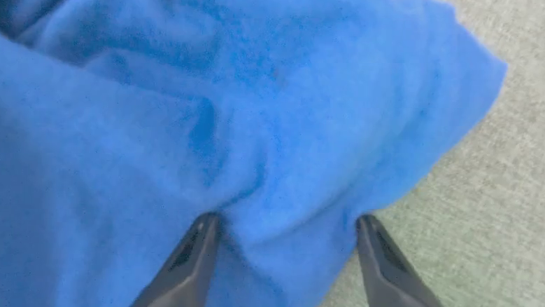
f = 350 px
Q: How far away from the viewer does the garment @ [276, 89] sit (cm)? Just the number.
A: 9.5
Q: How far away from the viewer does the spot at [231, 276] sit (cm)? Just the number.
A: 9.5
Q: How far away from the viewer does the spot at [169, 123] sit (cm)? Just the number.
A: 9.4
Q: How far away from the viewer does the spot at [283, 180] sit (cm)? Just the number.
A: 9.1
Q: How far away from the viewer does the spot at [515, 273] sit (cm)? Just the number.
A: 9.9
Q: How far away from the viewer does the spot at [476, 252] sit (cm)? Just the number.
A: 9.9
